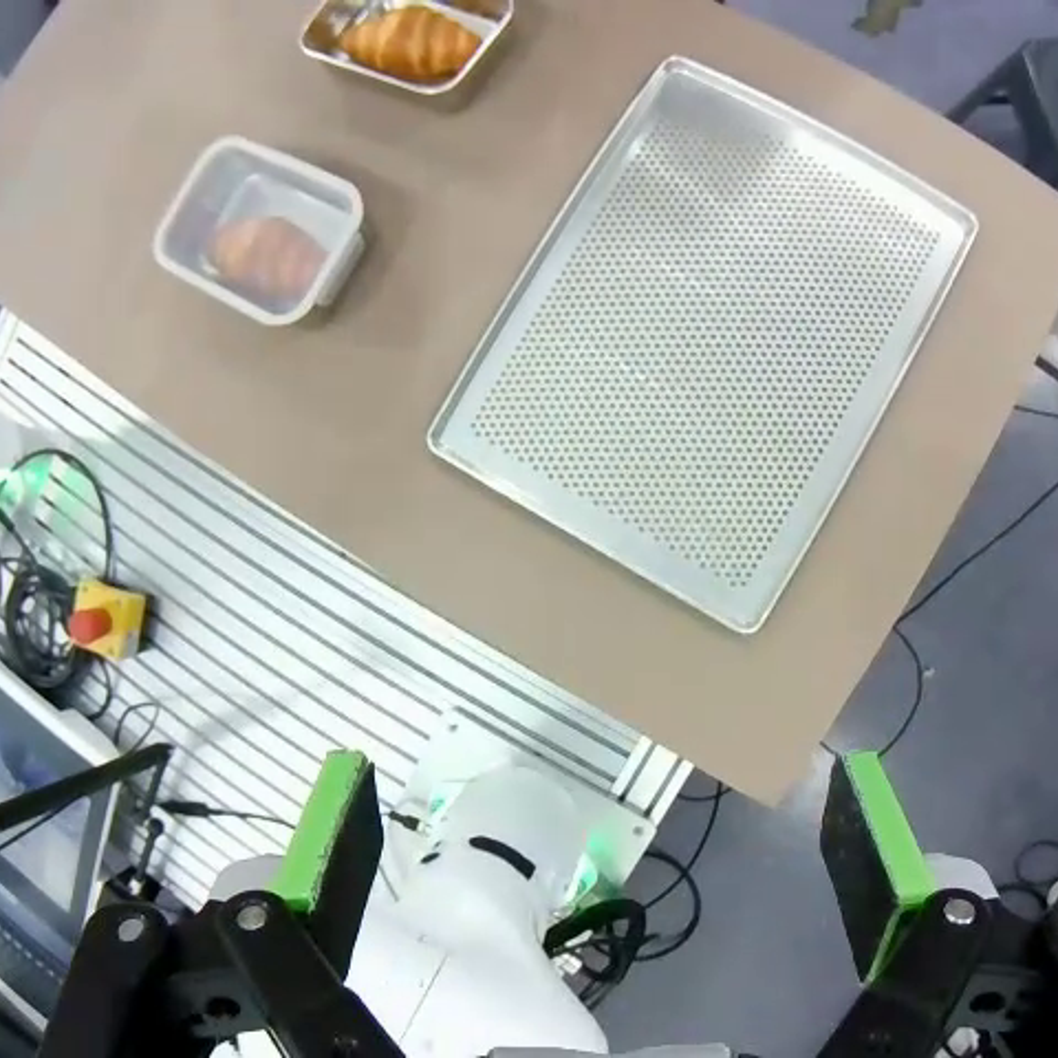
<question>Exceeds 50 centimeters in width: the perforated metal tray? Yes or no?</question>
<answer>no</answer>
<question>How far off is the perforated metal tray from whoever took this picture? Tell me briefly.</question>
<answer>62.4 centimeters or so.</answer>
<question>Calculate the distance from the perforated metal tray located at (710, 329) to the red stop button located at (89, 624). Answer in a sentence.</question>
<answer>I get 68.8 centimeters.</answer>
